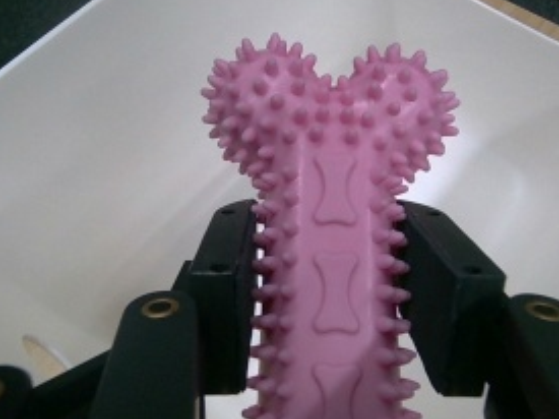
Looking at this photo, is point [513, 186] farther from the camera than point [23, 80]? (yes/no)
yes
Let me know the depth of point [427, 255].
about 8.2 centimeters
I need the depth offset of point [55, 257] relative to point [161, 328], please.
about 12.6 centimeters
Point [43, 123] — depth?
about 16.1 centimeters
Estimate the camera's range to point [444, 308].
about 7.6 centimeters
